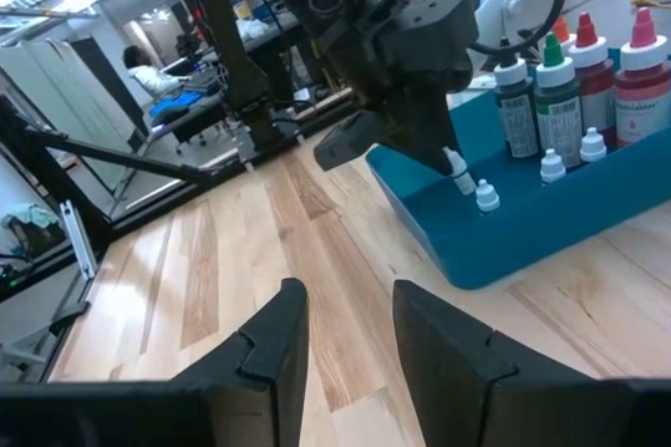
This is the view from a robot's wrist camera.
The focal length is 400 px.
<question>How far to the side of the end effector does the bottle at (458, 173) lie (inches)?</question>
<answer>Close to 4.7 inches right.</answer>
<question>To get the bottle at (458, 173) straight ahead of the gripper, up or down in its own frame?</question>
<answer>Go down.</answer>
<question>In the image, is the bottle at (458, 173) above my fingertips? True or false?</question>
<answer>True.</answer>
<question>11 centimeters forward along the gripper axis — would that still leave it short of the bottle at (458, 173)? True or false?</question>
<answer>True</answer>
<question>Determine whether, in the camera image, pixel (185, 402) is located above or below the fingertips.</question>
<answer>In the camera image, pixel (185, 402) is below the fingertips.</answer>
